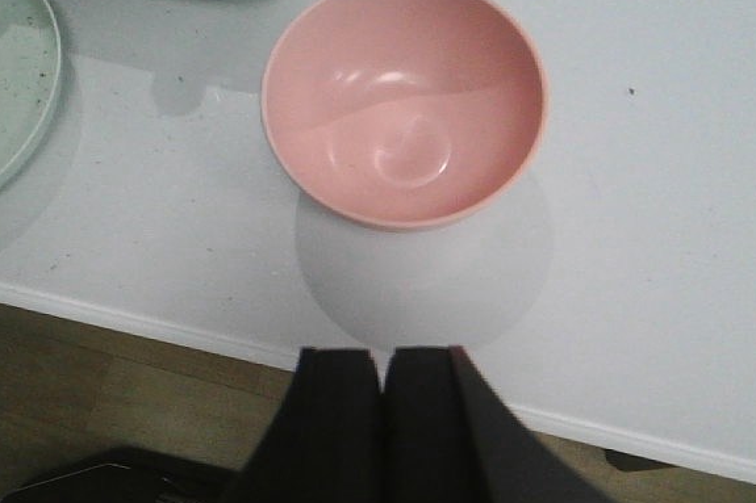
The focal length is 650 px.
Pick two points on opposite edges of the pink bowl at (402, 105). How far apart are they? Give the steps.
True span ≈ 13.3 cm
Edge pixels: (262, 103), (544, 103)
Apparent span = 544 − 262 = 282 px
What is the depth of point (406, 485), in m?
0.079
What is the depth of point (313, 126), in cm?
34.0
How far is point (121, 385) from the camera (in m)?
1.090
